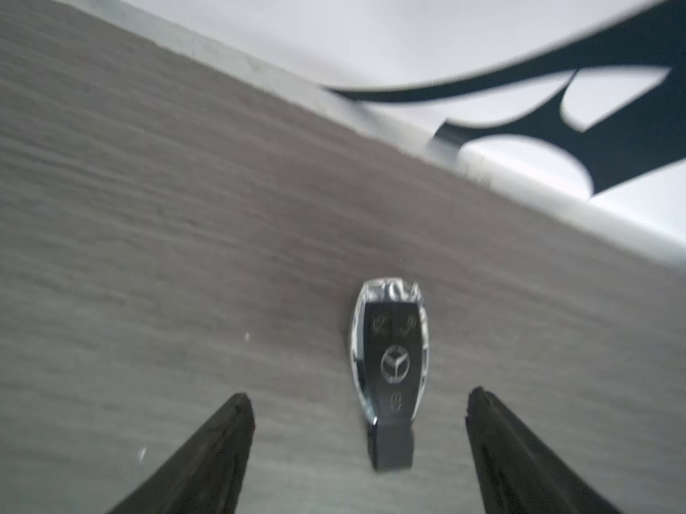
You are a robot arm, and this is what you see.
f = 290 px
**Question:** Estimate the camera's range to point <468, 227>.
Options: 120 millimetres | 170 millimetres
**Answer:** 170 millimetres

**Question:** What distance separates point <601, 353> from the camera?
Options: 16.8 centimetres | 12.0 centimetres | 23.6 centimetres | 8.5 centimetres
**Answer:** 16.8 centimetres

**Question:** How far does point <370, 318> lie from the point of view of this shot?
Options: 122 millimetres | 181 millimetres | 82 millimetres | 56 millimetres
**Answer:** 122 millimetres

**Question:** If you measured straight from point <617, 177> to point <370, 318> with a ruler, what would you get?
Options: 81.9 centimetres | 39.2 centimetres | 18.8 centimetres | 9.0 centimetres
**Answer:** 18.8 centimetres

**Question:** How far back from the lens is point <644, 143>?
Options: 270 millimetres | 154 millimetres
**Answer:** 154 millimetres

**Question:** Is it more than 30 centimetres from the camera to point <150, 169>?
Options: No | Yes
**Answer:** No

